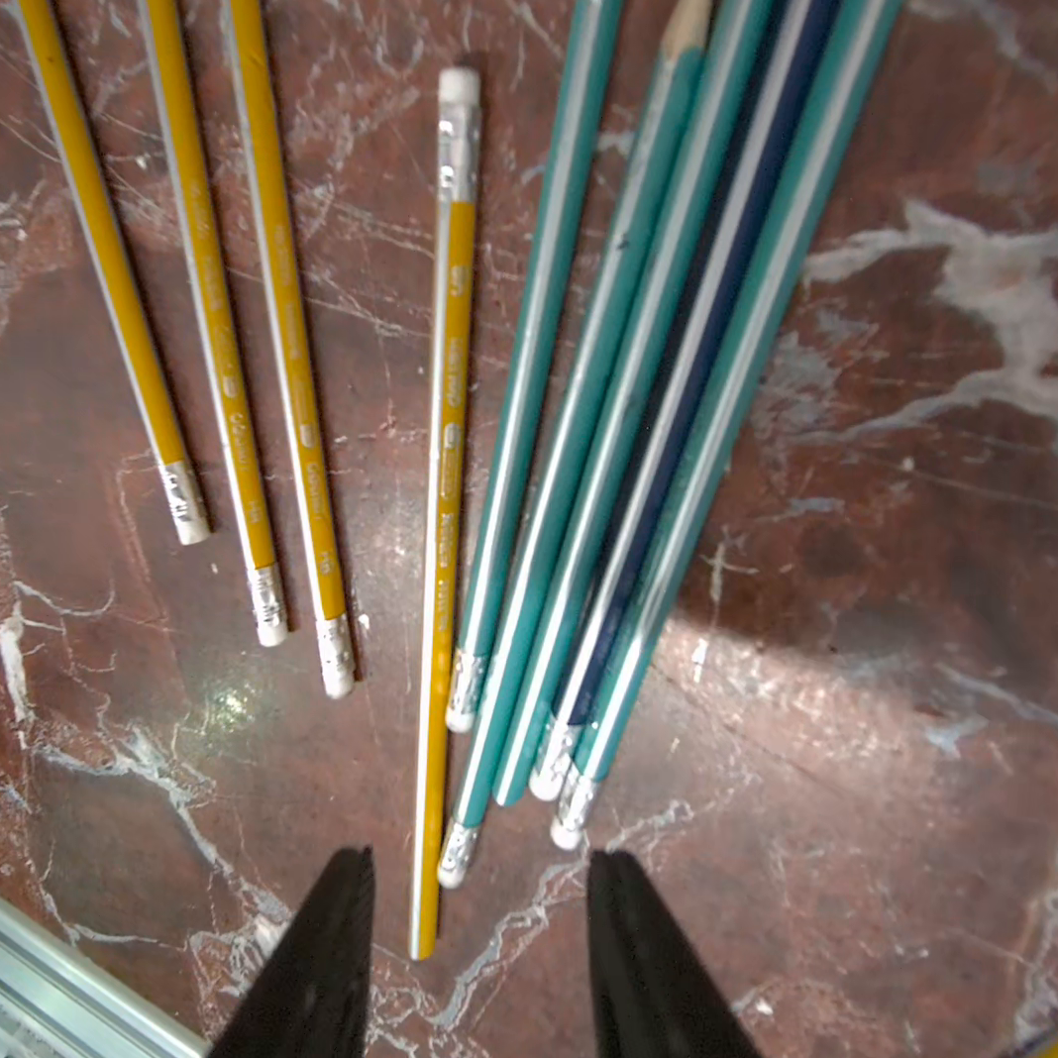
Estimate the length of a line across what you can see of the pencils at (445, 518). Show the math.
Actual size ≈ 18.9 cm
Endpoints: (431, 954), (461, 67)
Size in the image = √((461 − 431)² + (954 − 67)²) = 888 px
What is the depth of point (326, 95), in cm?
12.8
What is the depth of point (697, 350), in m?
0.110
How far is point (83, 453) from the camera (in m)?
0.180
